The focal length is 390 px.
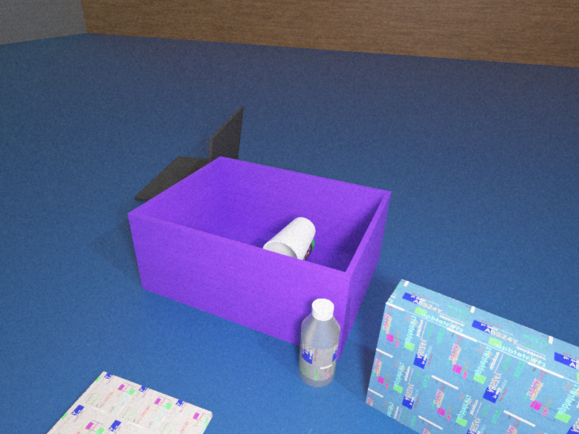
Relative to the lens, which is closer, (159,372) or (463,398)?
(463,398)

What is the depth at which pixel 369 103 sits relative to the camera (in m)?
2.054

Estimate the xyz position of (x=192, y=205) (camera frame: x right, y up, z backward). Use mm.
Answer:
(-209, 25, -845)

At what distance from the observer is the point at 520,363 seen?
0.412 meters

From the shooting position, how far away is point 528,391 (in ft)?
1.378

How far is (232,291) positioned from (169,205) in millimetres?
229

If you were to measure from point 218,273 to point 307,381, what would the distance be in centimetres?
22.1

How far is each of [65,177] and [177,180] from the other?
1.133 ft

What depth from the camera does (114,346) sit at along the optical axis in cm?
64.7

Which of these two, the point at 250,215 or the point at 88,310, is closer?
the point at 88,310

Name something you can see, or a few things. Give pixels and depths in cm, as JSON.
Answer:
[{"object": "cup", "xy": [293, 238], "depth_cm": 70.2}, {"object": "bottle", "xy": [319, 345], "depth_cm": 55.0}]

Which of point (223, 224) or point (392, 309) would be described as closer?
point (392, 309)

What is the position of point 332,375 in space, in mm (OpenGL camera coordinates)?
(65, -241, -600)

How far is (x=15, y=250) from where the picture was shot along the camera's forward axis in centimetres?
86.2

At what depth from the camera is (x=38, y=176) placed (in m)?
1.185

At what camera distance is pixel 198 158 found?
131.3 centimetres

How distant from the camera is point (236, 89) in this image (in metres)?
2.234

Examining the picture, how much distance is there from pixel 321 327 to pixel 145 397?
0.269 metres
